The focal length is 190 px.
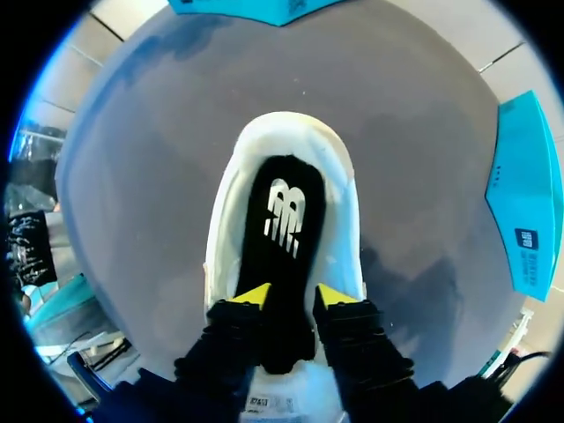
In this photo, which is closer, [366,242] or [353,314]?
[353,314]

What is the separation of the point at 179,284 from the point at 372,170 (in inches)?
10.27

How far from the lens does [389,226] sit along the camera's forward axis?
18.0cm

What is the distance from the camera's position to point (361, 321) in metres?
0.07

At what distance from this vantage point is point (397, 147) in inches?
6.89

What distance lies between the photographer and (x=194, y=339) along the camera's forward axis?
0.19 meters

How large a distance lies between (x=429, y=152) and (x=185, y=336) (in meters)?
0.41

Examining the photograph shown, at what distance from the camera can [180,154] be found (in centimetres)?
18.0

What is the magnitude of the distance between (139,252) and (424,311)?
40.3cm

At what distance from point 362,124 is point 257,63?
0.498 ft

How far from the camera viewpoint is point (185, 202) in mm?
183

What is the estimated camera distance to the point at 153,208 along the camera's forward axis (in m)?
0.18

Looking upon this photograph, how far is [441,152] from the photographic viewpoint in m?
0.17

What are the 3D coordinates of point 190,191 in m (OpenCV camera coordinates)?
(-0.115, -0.028, 0.182)

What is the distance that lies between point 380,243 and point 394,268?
37mm

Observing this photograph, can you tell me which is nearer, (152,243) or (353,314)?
(353,314)

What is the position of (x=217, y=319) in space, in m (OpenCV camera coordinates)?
(-0.034, 0.045, 0.067)

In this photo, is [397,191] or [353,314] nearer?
[353,314]

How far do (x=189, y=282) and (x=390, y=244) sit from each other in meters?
0.24

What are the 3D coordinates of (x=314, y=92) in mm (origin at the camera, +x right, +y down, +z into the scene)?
(22, -139, 173)

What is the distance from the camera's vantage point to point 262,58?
0.561 ft
